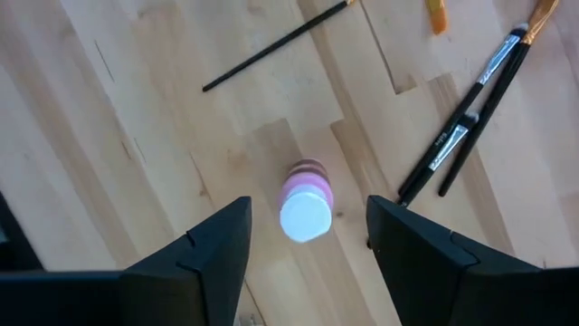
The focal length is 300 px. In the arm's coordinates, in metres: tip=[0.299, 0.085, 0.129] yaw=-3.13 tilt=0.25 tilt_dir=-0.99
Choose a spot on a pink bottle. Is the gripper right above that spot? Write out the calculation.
Pink bottle: pixel (306, 204)
Spot straight below the gripper: (321, 178)
Offset right in the image ~ -0.007 m
Offset up in the image ~ -0.009 m
Image right, in the arm's axes = (cos(yaw), sin(yaw)) = (cos(-3.13), sin(-3.13)) = (-1.000, -0.012)
Image up, in the arm's axes = (-sin(yaw), cos(yaw)) = (0.012, -1.000)
Move = offset right * image right + offset up * image up = -0.007 * (-1.000, -0.012) + (-0.009) * (0.012, -1.000) = (0.007, 0.009) m
Goal = tip + move = (0.299, 0.085) + (0.007, 0.009) = (0.306, 0.094) m
Distance to move = sqrt(0.007**2 + 0.009**2) = 0.011 m
Lined up (within 0.02 m)? 0.011 < 0.02, so yes
